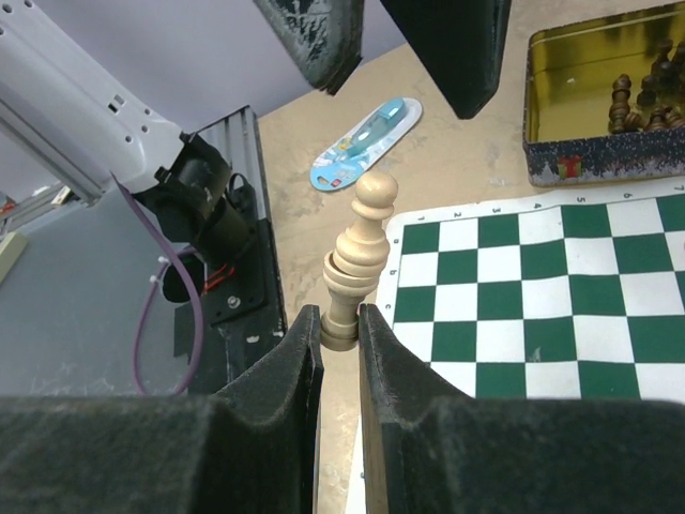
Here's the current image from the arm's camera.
Tell which is farther away: the spot at <321, 329> or the spot at <294, 298>.
The spot at <294, 298>.

How far is the spot at <470, 81> from where the picture was taken (inches)?
4.9 inches.

How far from the camera would you say the spot at <654, 48> is (inches)?
17.9 inches.

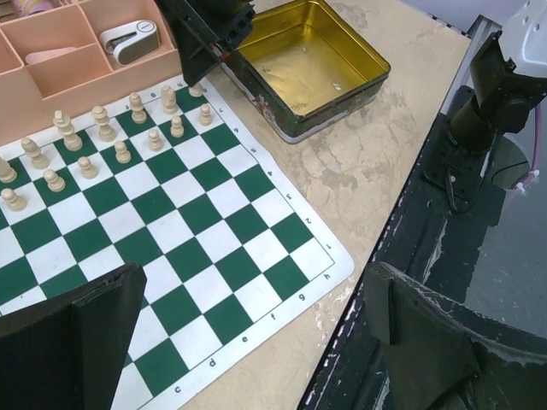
Tell which is farther away: the spot at <306, 99> or the spot at <210, 205>.
The spot at <306, 99>.

How far is the spot at <496, 67> from where the picture was taken (inches)?
15.3 inches.

How far from the camera would you say the spot at <170, 369> is (inches)?
13.2 inches.

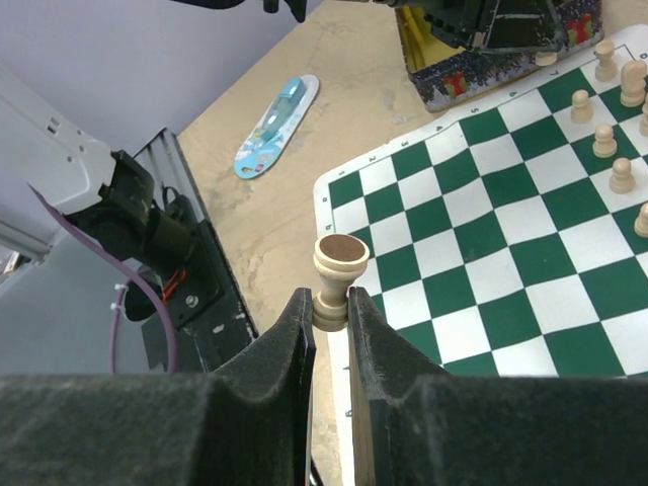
Tell which is farther away: the spot at <185, 270> or the spot at <381, 298>.
The spot at <185, 270>.

How far is the spot at <544, 152> from where the picture was taken (inches)?
14.2 inches.

How far from the camera would you say the spot at <69, 164> is (inches)?
15.4 inches.

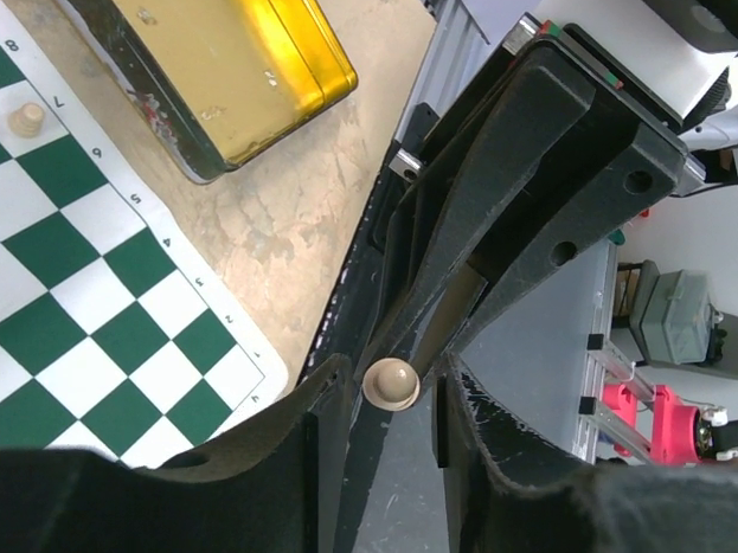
Tell which is farther away: the spot at <38, 443> or the spot at <655, 270>.
The spot at <655, 270>.

How far is the spot at <383, 341> from where the picture was taken (inches)?
6.9 inches.

How far from the camera would you say the spot at <164, 342> is (inches)?
14.9 inches.

